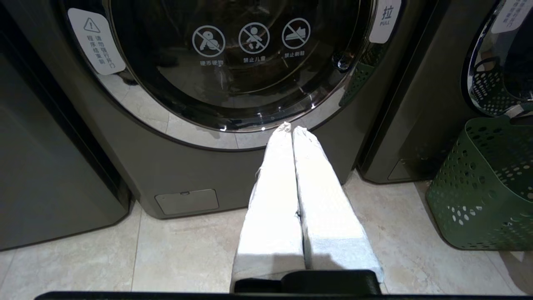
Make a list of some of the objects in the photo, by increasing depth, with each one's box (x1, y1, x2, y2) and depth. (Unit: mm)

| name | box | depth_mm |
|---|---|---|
| dark gray washing machine | [2, 0, 424, 218] | 515 |
| dark gray washing machine | [358, 0, 533, 183] | 565 |
| green plastic laundry basket | [426, 103, 533, 251] | 624 |

